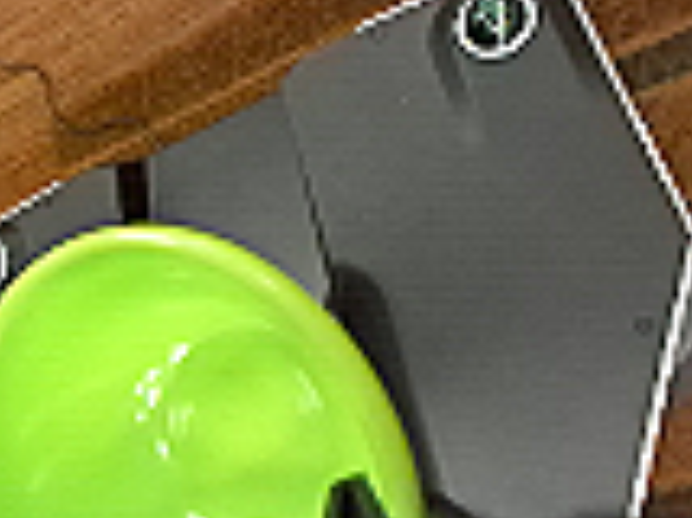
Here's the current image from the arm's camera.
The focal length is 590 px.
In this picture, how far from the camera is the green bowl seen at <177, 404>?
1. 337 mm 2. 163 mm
2
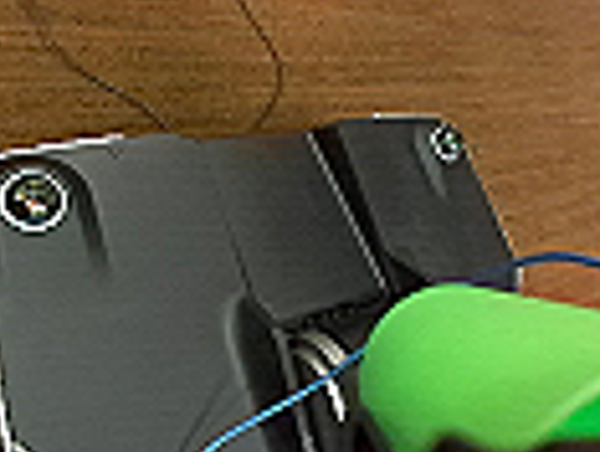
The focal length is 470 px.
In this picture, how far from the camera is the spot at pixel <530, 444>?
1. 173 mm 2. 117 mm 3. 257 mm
2
